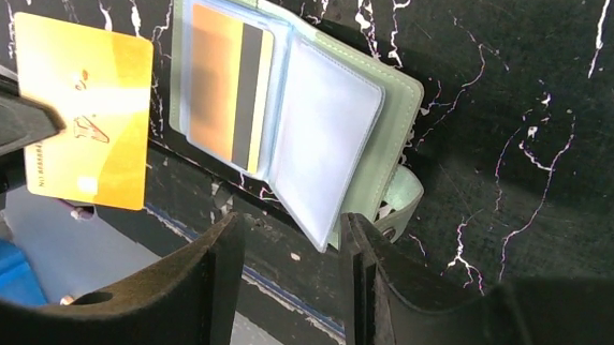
* **pale blue pocket leaf in view:** yes
